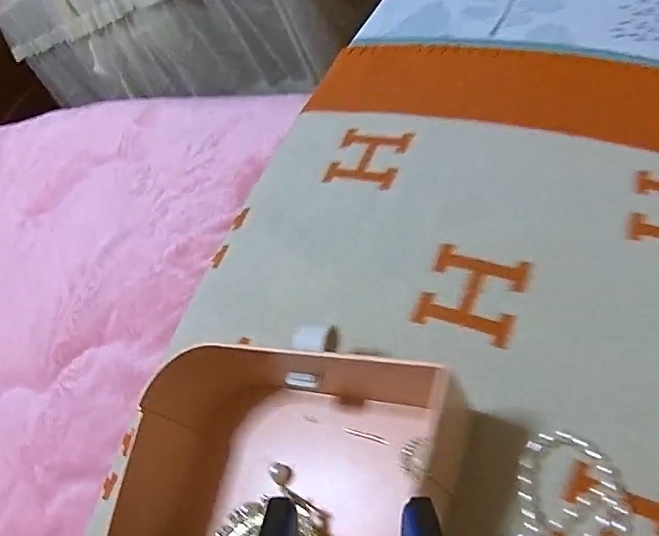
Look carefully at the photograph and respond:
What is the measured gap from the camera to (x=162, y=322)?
50.4 centimetres

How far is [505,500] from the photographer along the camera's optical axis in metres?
0.175

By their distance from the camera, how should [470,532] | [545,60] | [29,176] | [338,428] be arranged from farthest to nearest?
[29,176], [545,60], [338,428], [470,532]

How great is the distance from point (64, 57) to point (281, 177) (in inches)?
72.16

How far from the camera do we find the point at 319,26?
3.739 ft

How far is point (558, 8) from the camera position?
0.328m

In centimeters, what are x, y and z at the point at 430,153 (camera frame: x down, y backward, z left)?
(-6.6, -28.9, -5.5)

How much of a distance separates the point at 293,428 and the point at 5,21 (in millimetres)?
2244

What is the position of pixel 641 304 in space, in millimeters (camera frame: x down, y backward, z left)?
(10, -193, -130)

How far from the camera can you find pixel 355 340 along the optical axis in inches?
9.55

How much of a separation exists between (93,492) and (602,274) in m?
0.459

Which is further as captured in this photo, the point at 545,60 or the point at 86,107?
the point at 86,107

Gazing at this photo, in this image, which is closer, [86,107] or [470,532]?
[470,532]

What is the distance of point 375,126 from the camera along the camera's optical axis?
32.1 centimetres

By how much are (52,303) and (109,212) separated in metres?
0.142

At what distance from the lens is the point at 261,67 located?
1.365 meters

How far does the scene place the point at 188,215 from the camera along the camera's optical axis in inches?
22.45
